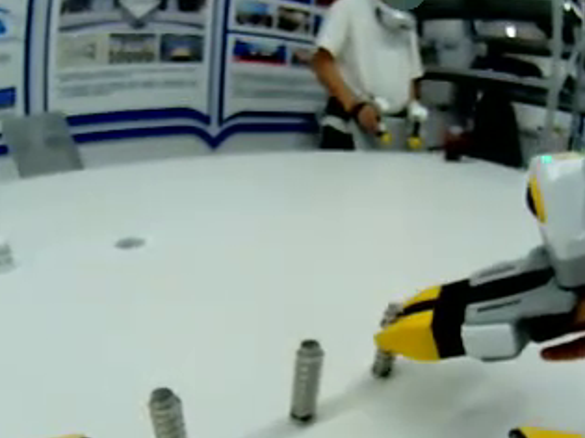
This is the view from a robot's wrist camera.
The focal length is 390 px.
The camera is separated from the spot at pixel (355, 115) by 4.9 feet.
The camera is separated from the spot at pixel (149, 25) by 6.2 feet.
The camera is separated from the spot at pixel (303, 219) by 2.0 feet.
